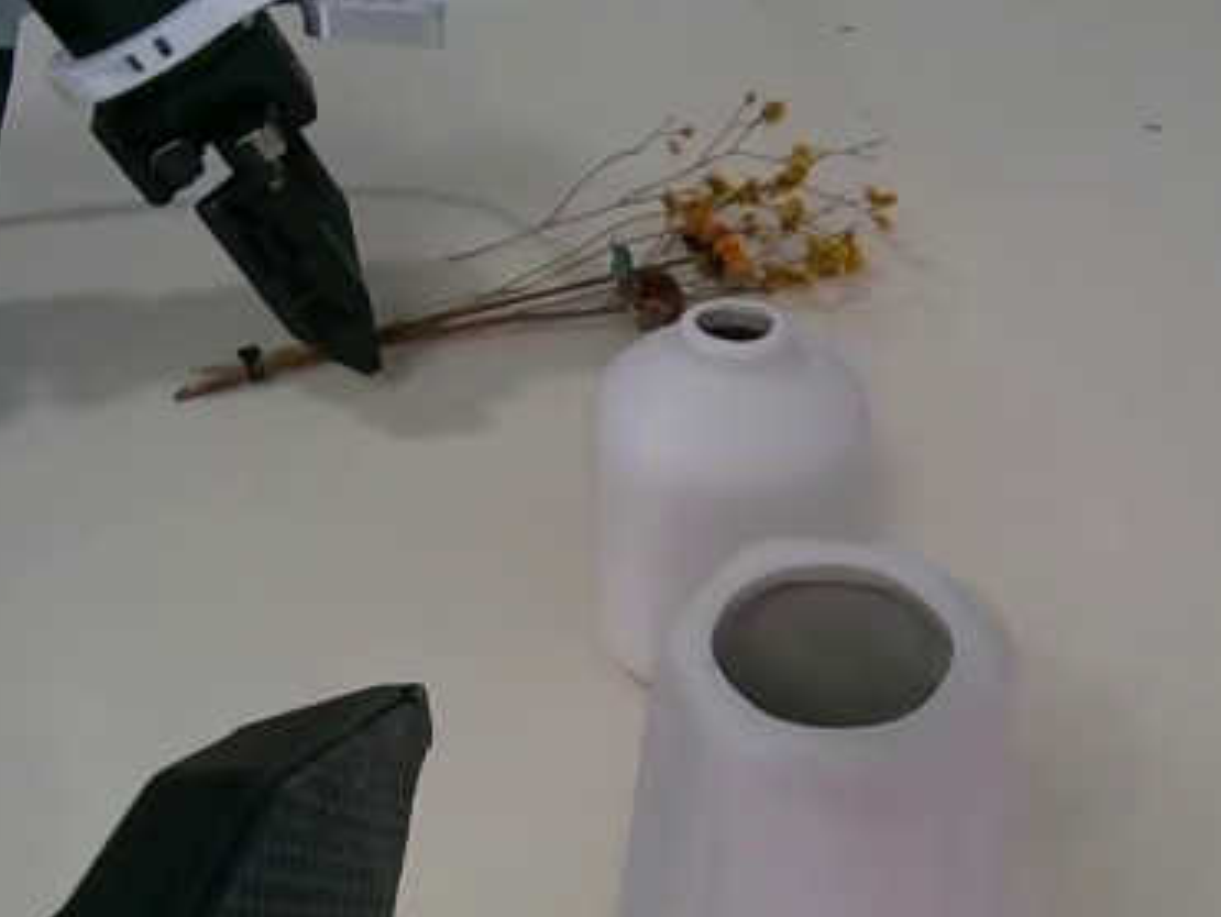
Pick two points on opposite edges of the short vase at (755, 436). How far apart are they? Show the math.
Actual size ≈ 7.7 cm
Edge pixels: (596, 539), (854, 373)
Size in the image = √((854 - 596)² + (539 - 373)²) = 307 px
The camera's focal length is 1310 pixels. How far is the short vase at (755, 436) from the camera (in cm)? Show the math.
Depth = focal length × actual size / size in the image = 1310 × 7.7 / 307 = 32.9 cm
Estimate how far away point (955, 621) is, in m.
0.18
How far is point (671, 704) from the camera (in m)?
0.17
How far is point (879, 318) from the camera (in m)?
0.50
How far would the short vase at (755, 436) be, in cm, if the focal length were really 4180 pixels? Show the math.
Depth = focal length × actual size / size in the image = 4180 × 7.7 / 307 = 104.8 cm
